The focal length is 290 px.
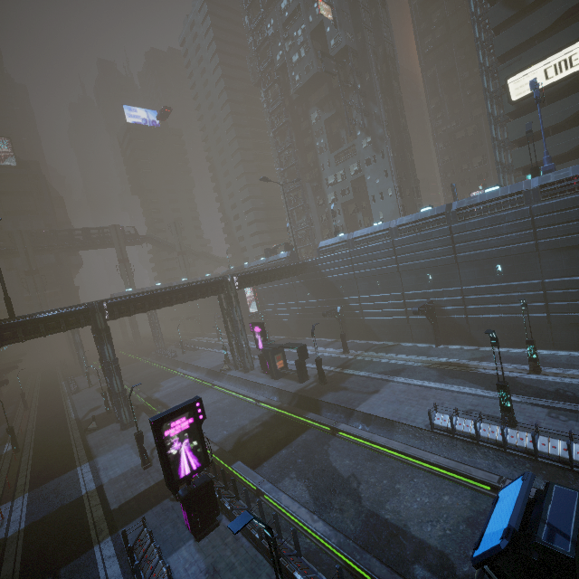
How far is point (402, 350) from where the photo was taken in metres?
31.4

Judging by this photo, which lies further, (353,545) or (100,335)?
(100,335)

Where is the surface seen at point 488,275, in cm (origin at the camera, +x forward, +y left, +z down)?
(2612, -1800, -127)

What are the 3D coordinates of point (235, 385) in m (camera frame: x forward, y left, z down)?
(34.06, 6.33, 11.34)

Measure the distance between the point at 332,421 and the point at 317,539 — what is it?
8.66 meters

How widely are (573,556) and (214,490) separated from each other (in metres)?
13.0

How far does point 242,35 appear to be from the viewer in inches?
3017

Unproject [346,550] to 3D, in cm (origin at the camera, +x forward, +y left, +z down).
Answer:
(1162, -231, 1048)

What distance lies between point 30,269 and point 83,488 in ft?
185

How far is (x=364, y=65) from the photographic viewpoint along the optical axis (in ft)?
147

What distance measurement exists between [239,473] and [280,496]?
3.70 metres

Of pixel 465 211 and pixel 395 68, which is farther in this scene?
pixel 395 68

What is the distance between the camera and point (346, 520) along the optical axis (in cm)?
1378

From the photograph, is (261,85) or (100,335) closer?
(100,335)

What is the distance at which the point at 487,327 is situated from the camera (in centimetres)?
2709

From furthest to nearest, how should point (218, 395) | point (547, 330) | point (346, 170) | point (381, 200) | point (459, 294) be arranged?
point (346, 170), point (381, 200), point (218, 395), point (459, 294), point (547, 330)

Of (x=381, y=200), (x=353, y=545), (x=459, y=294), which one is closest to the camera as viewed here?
(x=353, y=545)

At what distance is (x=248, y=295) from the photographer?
56812 millimetres

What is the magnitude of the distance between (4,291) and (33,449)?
14.9 metres

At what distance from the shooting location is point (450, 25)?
2202 inches

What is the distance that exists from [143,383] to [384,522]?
4184 cm

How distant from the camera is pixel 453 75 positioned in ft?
196

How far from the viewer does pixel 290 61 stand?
51.4 meters
